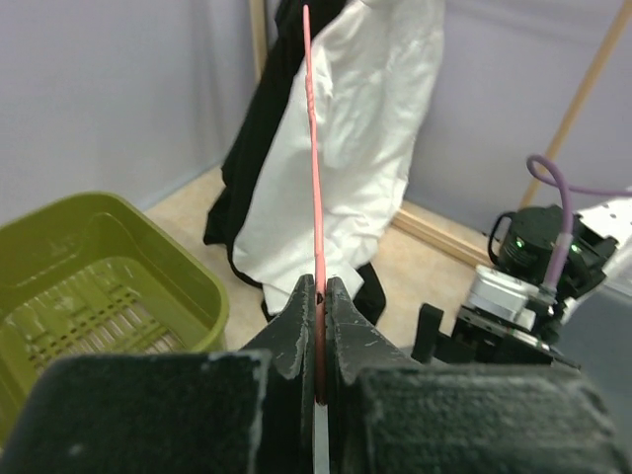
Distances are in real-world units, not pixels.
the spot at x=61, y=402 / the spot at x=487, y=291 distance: 12.5 inches
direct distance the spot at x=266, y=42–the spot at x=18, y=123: 18.7 inches
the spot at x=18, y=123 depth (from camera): 24.1 inches
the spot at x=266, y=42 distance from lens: 31.6 inches
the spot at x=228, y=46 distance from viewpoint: 35.0 inches
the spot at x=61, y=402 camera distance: 1.3 inches
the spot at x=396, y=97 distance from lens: 27.1 inches
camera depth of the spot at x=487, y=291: 12.1 inches
